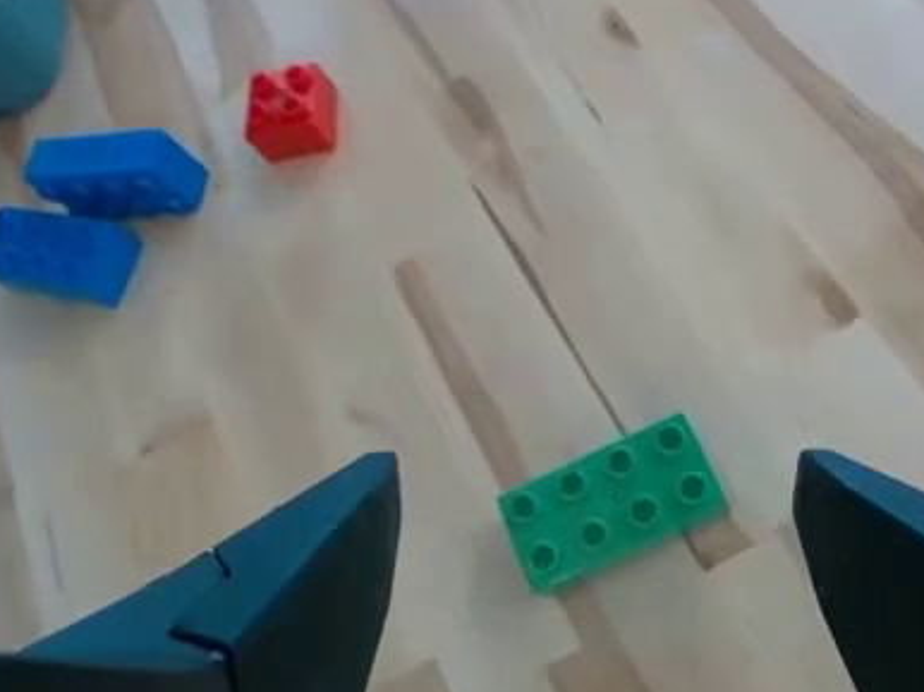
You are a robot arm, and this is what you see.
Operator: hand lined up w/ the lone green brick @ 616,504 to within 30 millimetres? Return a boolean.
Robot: false
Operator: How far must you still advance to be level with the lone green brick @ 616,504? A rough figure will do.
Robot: approximately 10 centimetres
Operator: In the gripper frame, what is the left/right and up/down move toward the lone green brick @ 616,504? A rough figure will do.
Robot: right: 1 centimetre, down: 6 centimetres
